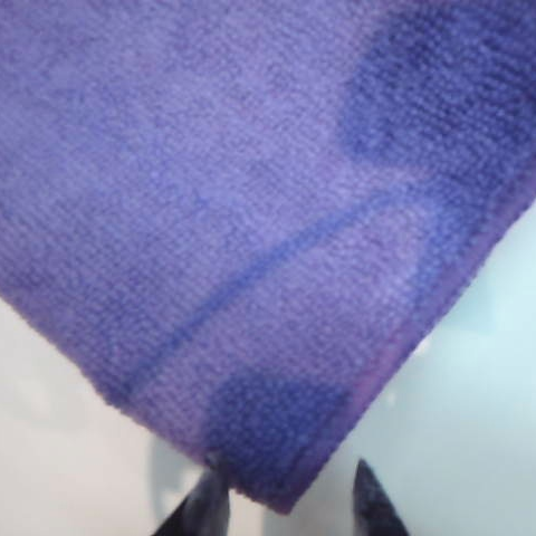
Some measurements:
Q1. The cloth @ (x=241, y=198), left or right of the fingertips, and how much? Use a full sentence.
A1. I need to move sideways to line up with the cloth, and the move is 1.4 cm left.

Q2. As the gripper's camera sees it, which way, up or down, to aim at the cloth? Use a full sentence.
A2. To be aimed dead at the cloth, I should move in my camera view up.

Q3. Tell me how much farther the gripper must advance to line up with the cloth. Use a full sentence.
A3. Only counting the approach direction, the cloth is forward of the fingertip plane by 4.2 cm.

